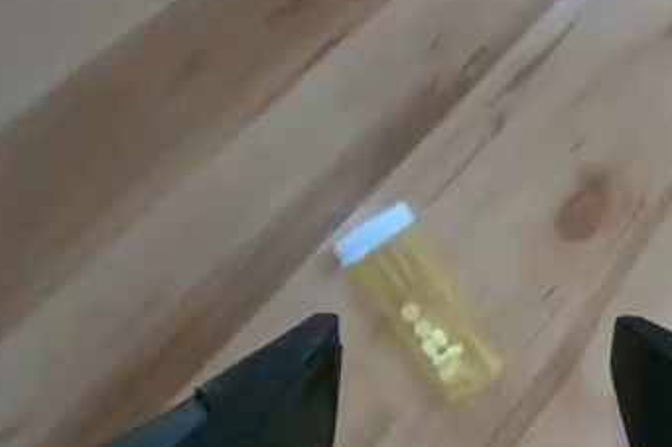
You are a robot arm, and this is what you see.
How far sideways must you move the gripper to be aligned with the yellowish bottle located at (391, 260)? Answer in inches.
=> Close to 1.0 in to the left.
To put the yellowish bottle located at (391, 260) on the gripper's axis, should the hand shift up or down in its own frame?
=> It's down in the gripper's frame.
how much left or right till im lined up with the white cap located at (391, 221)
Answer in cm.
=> Just about 2.4 cm to the left.
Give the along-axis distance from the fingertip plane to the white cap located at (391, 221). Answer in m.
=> About 0.102 m, forward only.
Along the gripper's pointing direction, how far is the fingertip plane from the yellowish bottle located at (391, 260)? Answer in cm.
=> Roughly 10.6 cm.
